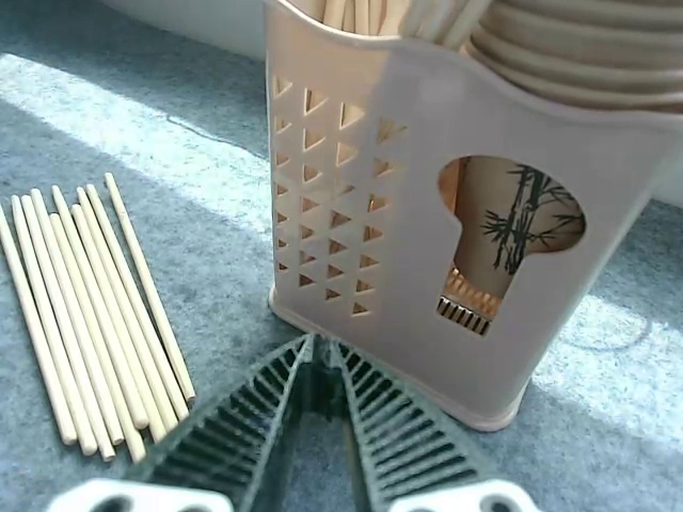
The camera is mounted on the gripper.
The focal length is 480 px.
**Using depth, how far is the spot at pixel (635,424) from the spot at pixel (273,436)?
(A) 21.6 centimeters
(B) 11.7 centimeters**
A

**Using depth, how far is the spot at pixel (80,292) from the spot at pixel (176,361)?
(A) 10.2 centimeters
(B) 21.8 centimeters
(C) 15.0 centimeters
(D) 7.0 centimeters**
D

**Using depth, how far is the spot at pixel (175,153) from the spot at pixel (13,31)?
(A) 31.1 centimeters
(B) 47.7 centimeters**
A

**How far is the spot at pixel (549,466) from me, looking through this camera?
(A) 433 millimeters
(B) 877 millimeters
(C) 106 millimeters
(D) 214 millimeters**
D

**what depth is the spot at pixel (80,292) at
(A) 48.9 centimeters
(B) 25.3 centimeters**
B

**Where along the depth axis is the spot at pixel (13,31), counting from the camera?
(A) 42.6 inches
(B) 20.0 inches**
B

